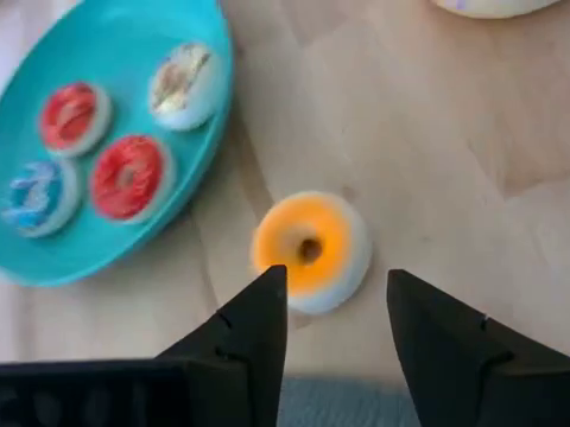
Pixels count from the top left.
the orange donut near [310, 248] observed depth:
168 millimeters.
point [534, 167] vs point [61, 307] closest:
Point [534, 167].
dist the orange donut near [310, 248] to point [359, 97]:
93 millimeters.
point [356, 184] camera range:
189 millimeters.
